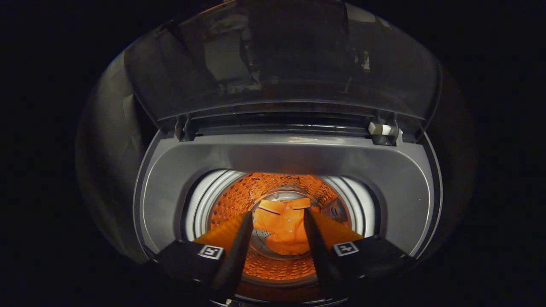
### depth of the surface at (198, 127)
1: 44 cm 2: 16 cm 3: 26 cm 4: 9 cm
2

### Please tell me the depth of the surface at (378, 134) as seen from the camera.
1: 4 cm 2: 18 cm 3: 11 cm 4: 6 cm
3

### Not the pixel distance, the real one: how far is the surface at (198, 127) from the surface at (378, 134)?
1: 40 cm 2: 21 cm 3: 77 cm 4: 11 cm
2

